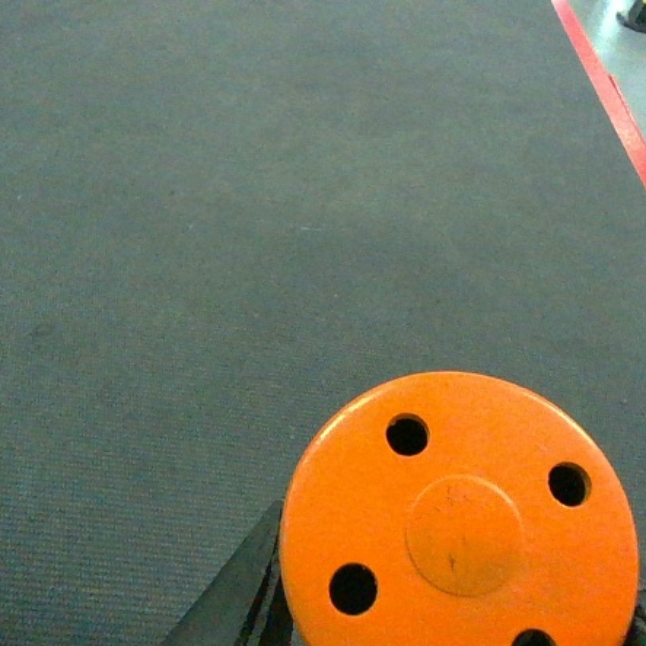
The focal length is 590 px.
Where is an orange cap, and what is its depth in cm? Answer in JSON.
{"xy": [461, 532], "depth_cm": 7.2}
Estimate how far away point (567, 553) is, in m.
0.073
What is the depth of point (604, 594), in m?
0.072
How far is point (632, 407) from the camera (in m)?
0.314
